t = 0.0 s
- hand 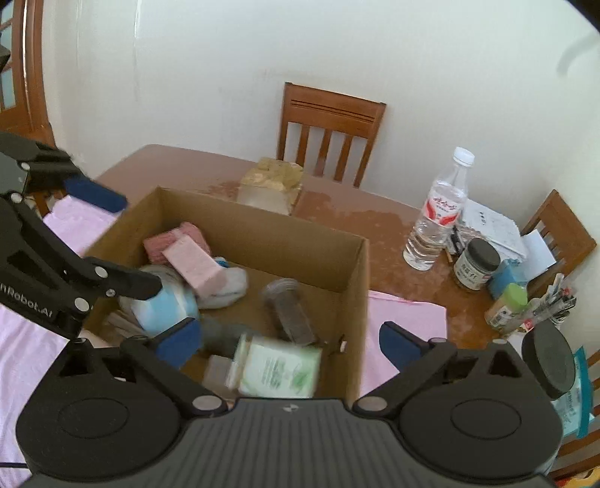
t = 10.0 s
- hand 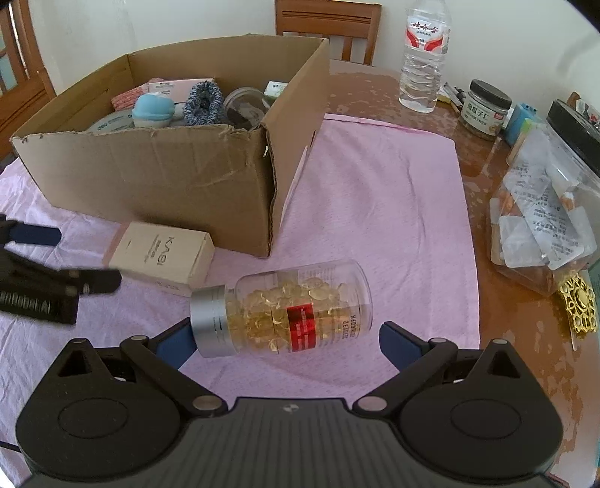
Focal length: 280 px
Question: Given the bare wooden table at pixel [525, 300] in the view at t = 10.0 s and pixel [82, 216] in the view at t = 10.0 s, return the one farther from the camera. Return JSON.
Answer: {"estimate": "pixel [82, 216] in the view at t = 10.0 s"}

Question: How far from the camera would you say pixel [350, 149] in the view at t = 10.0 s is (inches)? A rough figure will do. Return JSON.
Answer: {"estimate_in": 11}

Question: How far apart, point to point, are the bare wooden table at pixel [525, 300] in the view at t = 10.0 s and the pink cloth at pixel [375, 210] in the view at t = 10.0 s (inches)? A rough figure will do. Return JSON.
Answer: {"estimate_in": 6}

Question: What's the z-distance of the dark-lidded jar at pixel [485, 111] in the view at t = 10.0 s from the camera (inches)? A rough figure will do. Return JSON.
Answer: {"estimate_in": 11}

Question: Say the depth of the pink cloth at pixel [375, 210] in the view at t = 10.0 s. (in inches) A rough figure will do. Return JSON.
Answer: {"estimate_in": 9}

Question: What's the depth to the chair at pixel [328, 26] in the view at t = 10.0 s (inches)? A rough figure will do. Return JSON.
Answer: {"estimate_in": 30}

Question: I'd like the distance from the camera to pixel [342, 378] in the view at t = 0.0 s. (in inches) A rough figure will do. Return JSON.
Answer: {"estimate_in": 9}

